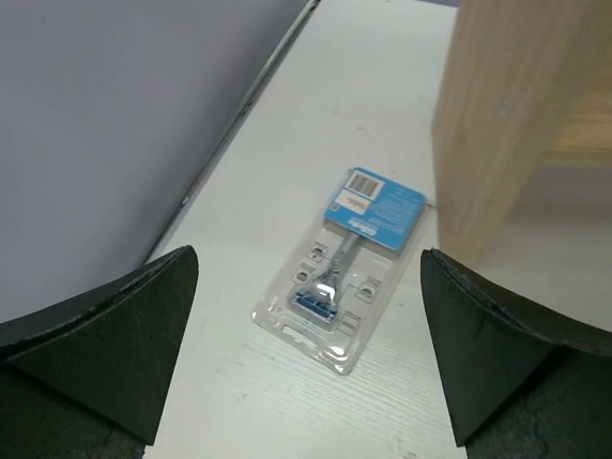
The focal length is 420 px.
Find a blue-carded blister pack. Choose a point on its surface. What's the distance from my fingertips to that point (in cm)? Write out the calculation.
Where the fingertips would meet: at (309, 255), depth ~ 14.9 cm
Blue-carded blister pack: at (327, 297), depth ~ 38.7 cm
Forward = object depth - fingertip depth = 38.7 - 14.9 = 23.8 cm
Right of the fingertips ~ 0.9 cm
Down from the fingertips ~ 6.6 cm
Distance = sqrt(forward**2 + right**2 + down**2) = sqrt(23.8**2 + 0.9**2 + 6.6**2) = 24.7 cm
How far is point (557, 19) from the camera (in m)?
0.161
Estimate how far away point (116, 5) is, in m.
0.343
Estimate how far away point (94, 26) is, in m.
0.331
